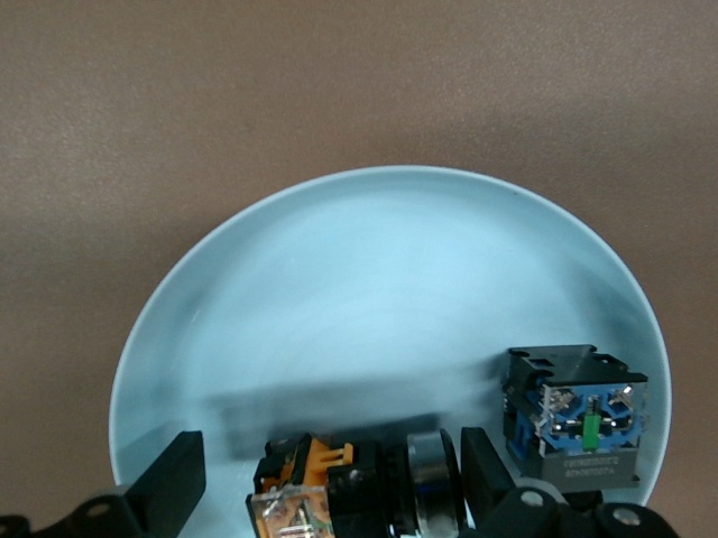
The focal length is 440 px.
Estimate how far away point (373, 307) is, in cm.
14.9
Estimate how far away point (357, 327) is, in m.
0.151
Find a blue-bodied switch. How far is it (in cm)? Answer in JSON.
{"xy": [578, 419], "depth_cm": 13.2}
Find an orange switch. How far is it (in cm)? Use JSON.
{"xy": [324, 494], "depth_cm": 13.2}
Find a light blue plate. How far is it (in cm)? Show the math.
Location: (371, 290)
Edges: (118, 369), (655, 322)
Size in the image = sqrt((655 - 118)^2 + (369 - 322)^2) = 539 px
Physical size: about 16.7 cm
Depth = focal length * physical size / size in the image = 440 * 16.7 / 539 = 13.6 cm
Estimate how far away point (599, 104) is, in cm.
14.0
